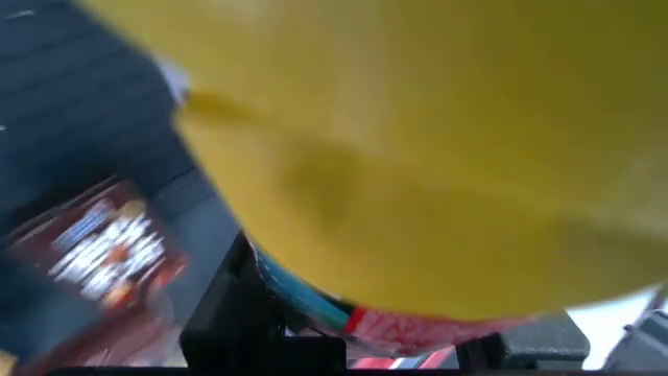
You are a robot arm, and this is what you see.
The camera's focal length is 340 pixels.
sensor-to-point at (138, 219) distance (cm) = 32.3
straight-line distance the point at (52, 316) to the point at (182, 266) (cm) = 14.4
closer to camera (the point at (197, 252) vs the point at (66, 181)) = point at (66, 181)
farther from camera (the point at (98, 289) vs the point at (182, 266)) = point at (182, 266)
